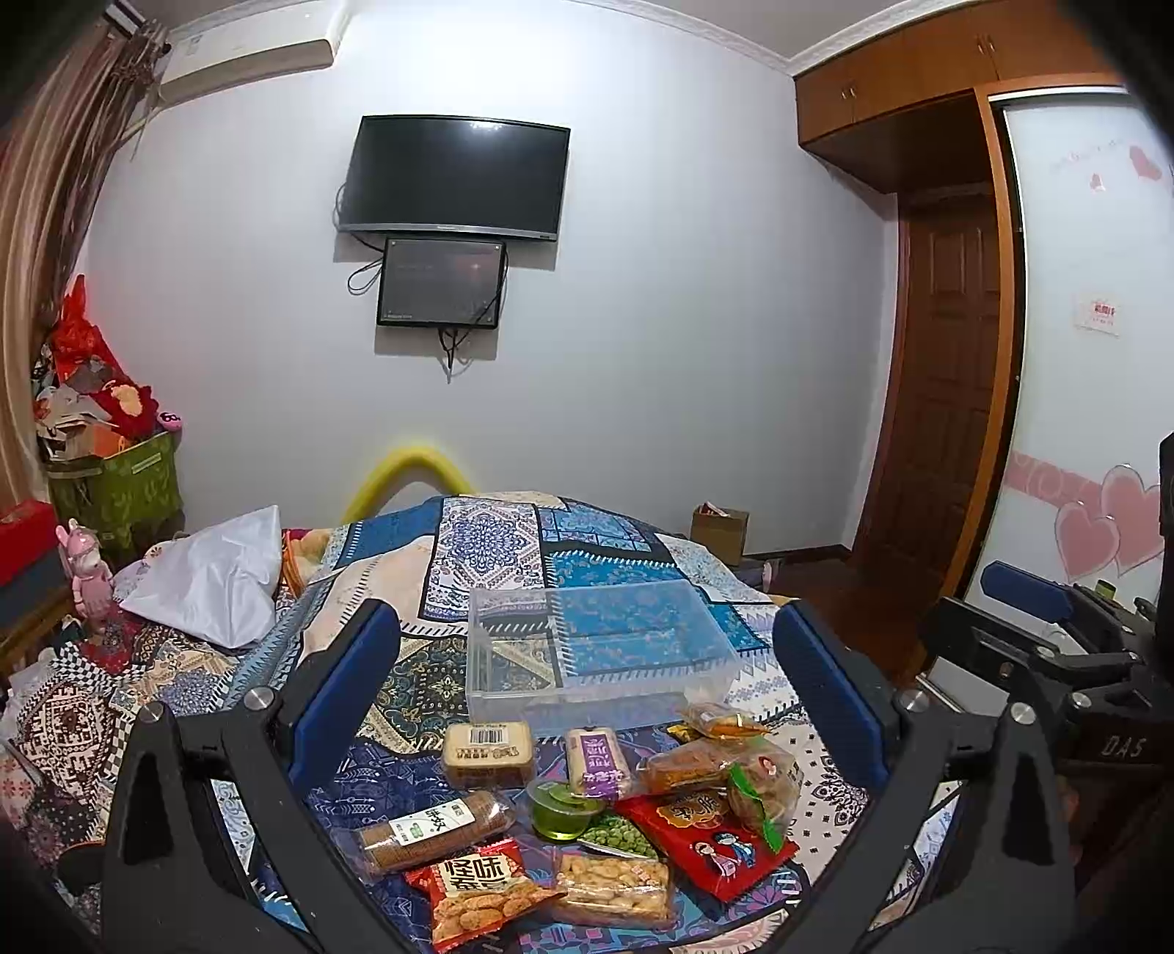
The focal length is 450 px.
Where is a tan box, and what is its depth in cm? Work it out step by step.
Position in the image: (723, 534)
Opposite edges: (690, 531), (745, 539)
Apparent size = sqrt((745 - 690)^2 + (539 - 531)^2) = 56 px
Actual size ≈ 20.0 cm
Depth = focal length * actual size / apparent size = 450 * 20.0 / 56 = 160.7 cm
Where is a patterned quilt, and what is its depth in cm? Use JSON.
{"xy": [422, 558], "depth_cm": 62.8}
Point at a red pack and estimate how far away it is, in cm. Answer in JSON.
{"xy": [695, 829], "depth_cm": 23.2}
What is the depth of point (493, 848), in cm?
23.3
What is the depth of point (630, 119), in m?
1.302
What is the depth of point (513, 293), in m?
1.407
